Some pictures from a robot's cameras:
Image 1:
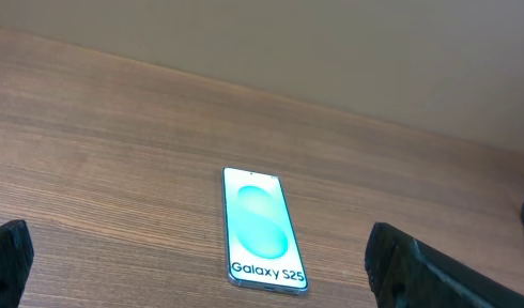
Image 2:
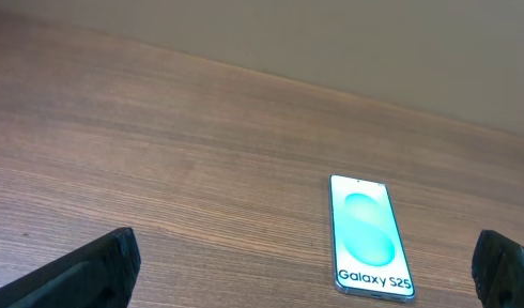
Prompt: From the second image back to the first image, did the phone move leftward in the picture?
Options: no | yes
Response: yes

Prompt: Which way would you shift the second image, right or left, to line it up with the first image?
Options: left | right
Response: left

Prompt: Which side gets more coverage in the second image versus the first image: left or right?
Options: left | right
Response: left

